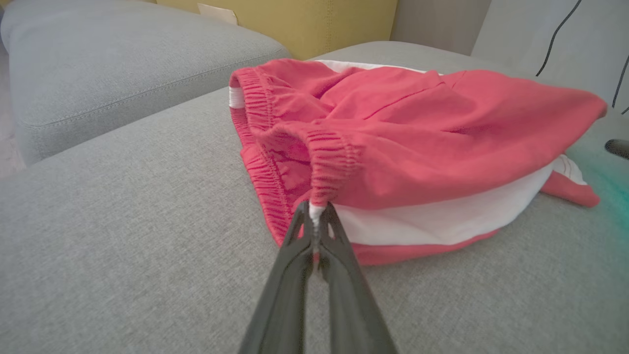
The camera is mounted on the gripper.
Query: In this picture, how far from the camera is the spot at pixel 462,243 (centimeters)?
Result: 13.8 cm from the camera.
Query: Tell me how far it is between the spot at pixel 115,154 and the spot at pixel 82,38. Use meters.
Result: Roughly 0.579 m.
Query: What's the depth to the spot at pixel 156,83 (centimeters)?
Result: It's about 41.5 cm away.
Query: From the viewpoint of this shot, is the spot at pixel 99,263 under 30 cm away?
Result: yes
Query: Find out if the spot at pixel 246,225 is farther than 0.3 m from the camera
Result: no
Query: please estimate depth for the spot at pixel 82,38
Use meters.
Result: I'd say 0.523 m.
